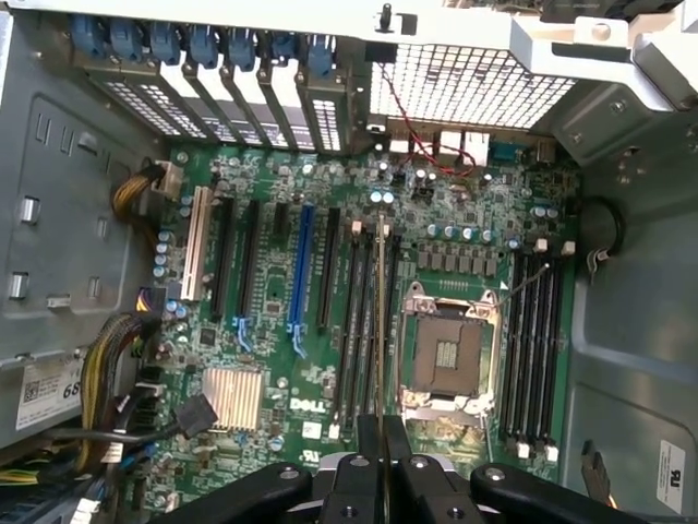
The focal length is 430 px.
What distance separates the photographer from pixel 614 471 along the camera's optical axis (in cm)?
25.8

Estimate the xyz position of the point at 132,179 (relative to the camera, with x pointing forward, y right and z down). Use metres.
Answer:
(0.270, -0.136, -0.055)

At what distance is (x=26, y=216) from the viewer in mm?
213

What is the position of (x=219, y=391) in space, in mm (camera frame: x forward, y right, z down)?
(321, -96, 93)

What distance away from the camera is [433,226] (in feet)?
1.06

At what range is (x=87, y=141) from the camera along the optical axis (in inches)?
9.92

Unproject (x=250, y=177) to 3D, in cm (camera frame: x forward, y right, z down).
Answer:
(33.9, -7.7, -7.1)

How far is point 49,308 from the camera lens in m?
0.24

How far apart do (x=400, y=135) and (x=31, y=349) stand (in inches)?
10.62

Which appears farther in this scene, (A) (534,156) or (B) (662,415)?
(A) (534,156)

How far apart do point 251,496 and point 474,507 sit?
1.83 inches

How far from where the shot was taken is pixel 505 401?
0.32 metres

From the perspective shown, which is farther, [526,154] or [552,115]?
[526,154]

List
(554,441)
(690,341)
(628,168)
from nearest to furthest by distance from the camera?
(690,341)
(628,168)
(554,441)

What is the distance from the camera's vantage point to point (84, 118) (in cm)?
24.6

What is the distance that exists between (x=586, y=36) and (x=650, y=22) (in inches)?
7.34

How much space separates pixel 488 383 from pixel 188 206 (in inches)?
10.48

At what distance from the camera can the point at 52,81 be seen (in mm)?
220

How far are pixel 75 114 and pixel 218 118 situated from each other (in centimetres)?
8.4

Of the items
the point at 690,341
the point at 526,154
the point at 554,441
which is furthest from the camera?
the point at 526,154

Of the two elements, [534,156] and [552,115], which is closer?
[552,115]

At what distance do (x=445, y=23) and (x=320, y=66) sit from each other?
0.07m

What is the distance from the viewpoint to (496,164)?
0.33 metres
